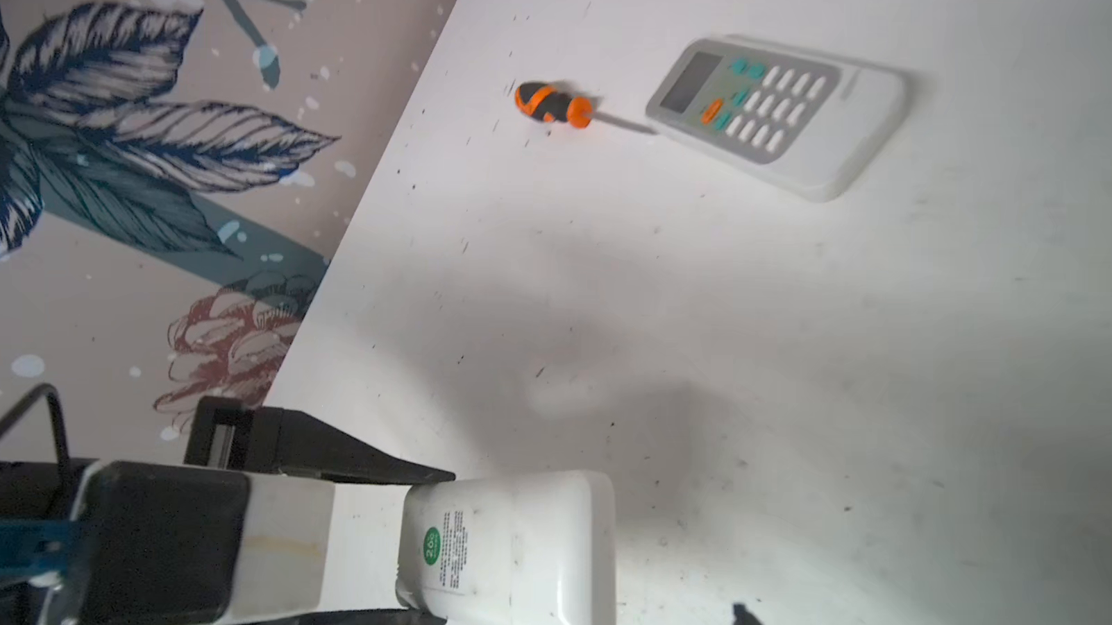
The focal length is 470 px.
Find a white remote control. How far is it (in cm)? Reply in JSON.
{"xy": [793, 113], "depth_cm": 21.7}
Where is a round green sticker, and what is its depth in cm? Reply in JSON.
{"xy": [432, 535], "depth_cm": 20.8}
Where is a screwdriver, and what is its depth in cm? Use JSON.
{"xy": [547, 105], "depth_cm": 34.9}
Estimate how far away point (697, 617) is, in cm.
19.2
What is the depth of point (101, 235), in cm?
50.0
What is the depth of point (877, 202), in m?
0.20
